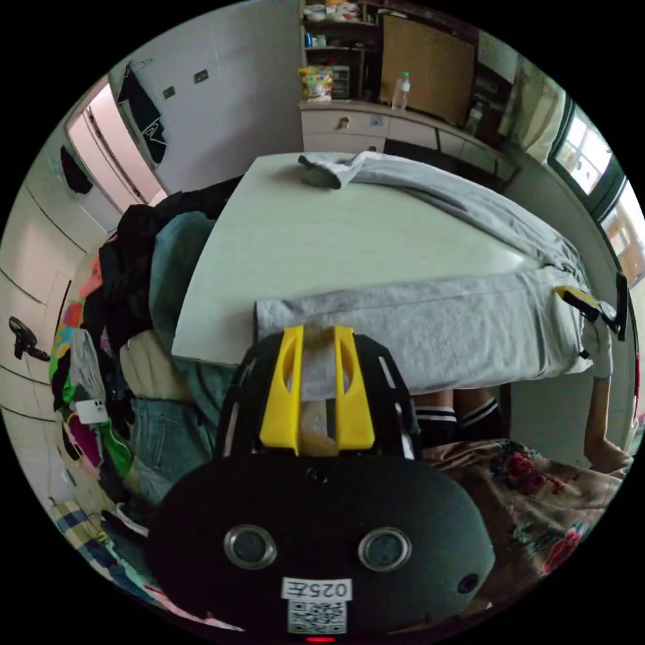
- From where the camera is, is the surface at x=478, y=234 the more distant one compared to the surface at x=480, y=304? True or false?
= True
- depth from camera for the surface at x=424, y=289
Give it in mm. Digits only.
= 178
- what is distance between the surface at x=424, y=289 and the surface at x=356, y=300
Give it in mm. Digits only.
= 76
